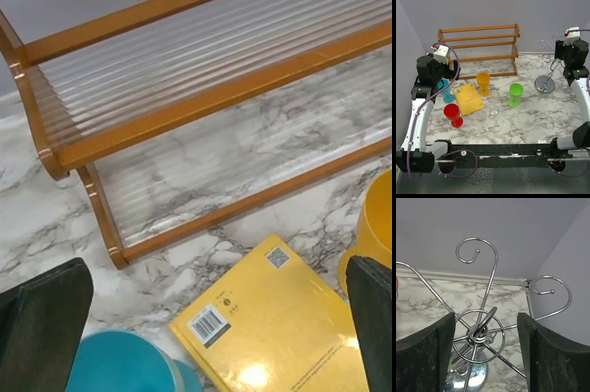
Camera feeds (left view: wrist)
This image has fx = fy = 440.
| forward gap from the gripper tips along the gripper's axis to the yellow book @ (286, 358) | 8 centimetres |
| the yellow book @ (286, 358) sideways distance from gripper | right: 5 centimetres |
